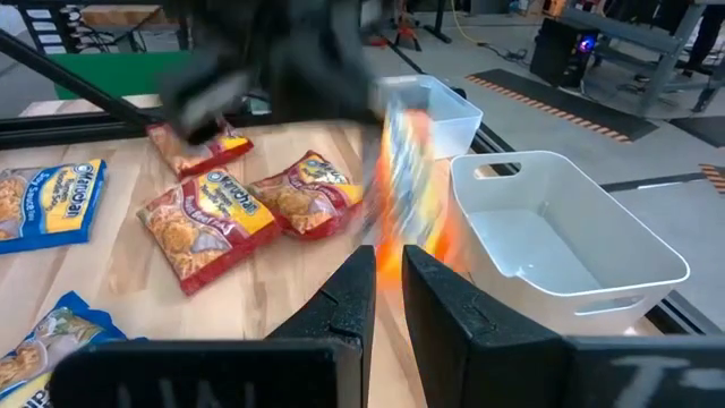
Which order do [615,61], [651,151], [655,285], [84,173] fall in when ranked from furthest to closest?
[615,61] > [651,151] > [84,173] > [655,285]

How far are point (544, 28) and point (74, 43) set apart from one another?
3645 millimetres

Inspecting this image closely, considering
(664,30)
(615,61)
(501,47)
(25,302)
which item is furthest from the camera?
(501,47)

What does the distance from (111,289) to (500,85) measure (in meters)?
3.556

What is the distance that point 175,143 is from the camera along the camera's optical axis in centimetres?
51.5

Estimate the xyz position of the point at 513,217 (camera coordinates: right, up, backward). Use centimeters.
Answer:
(18.3, -1.8, -44.1)

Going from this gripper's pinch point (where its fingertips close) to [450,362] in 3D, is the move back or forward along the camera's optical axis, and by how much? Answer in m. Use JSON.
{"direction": "back", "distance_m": 0.041}

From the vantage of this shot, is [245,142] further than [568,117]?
No

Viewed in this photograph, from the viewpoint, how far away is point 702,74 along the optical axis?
10.034 ft

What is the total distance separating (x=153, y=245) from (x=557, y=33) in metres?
3.880

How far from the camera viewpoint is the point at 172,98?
17.8 cm

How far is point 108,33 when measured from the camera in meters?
1.505

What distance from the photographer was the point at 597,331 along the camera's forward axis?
0.991 feet

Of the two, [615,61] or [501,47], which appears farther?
[501,47]

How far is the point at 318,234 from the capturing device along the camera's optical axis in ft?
1.292

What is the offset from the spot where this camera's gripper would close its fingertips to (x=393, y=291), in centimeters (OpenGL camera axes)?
(2.2, -6.8, -24.8)

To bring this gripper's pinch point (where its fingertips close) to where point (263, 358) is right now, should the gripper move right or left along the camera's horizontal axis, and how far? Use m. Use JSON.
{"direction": "left", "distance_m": 0.020}

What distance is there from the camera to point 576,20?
323.4 centimetres

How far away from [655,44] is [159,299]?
3.615 metres

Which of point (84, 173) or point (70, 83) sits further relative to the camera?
point (70, 83)

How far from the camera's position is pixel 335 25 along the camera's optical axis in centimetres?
21.7

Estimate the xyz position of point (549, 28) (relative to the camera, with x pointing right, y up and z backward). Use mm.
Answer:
(1754, 1601, -3396)

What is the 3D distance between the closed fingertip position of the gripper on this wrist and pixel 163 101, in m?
0.148

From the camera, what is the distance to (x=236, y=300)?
343mm

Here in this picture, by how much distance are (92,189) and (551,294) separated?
19.38 inches

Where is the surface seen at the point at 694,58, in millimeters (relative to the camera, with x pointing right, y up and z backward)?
(2779, 1192, -3048)
